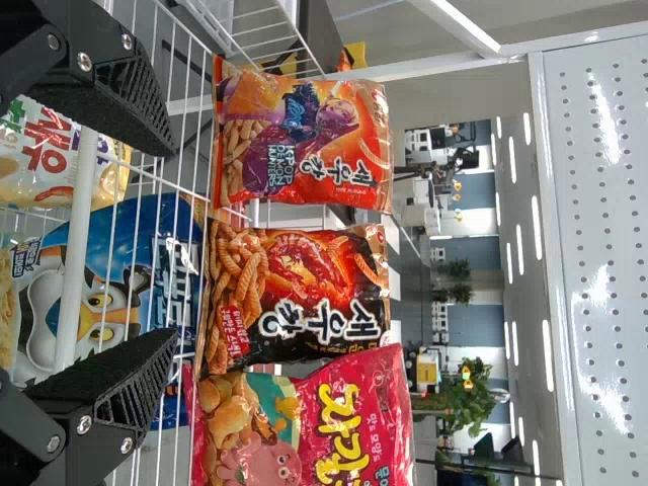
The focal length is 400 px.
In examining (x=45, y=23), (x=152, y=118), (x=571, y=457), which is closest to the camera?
(x=45, y=23)

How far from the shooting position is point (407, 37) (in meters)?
1.924

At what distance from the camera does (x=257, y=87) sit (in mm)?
462

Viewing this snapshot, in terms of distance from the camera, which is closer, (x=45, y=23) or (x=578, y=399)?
(x=45, y=23)

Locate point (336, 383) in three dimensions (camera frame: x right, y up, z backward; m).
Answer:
(0.008, -0.144, -0.402)

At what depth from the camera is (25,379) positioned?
42.2 cm

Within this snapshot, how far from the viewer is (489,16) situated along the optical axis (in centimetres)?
171.4

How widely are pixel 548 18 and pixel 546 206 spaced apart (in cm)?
170.6

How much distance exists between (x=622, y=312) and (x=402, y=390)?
0.751ft

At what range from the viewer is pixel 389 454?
15.77 inches

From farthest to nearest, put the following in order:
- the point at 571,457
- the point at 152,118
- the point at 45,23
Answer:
the point at 571,457 > the point at 152,118 > the point at 45,23

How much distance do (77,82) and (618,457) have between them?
1.594 feet

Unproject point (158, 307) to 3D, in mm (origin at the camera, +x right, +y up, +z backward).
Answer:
(-191, -75, -448)

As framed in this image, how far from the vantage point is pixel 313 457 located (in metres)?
0.378

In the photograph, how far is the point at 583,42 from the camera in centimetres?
43.3

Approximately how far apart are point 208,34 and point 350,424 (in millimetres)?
2179

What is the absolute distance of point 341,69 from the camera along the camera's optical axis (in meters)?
1.471

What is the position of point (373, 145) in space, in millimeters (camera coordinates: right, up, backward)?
(55, 118, -491)

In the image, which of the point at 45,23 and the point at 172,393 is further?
the point at 172,393

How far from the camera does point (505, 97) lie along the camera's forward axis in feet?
7.050

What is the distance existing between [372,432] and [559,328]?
0.214 meters

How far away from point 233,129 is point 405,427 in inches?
14.81
